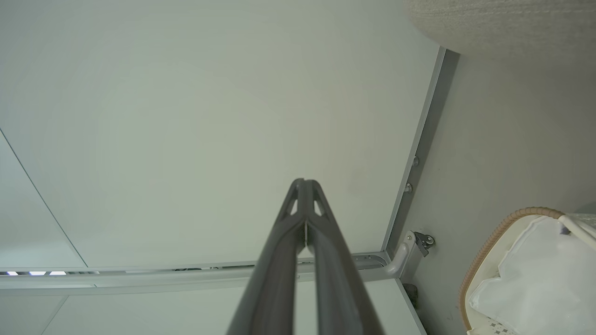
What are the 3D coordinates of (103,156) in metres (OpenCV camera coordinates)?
(-0.547, -0.030, 0.627)

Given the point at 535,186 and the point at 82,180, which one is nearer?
the point at 535,186

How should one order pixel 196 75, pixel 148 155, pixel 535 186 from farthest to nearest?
pixel 148 155, pixel 196 75, pixel 535 186

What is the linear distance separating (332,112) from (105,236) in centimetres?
87.1

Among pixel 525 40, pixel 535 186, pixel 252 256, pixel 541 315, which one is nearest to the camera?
pixel 525 40

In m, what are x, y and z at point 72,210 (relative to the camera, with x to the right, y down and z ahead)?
(-0.724, 0.140, 0.705)

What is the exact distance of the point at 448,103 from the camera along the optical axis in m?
0.651

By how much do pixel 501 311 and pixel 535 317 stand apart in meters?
0.049

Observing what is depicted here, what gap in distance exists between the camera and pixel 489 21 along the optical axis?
0.182 meters

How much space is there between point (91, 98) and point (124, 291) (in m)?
0.643

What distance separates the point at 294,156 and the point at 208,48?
1.167ft

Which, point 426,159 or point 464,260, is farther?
point 426,159

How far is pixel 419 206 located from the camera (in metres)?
0.796

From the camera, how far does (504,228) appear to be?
1.128ft

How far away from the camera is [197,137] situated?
2.056 feet

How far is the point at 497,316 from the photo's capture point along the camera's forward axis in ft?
1.307

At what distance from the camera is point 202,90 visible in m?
0.571

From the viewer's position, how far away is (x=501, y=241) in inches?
14.05

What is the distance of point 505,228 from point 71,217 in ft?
3.722

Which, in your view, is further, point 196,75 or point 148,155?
point 148,155

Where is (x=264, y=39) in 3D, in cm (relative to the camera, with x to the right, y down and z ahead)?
(-7.8, -30.2, 53.2)

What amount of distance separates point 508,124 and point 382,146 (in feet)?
0.976

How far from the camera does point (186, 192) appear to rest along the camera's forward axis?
2.339ft
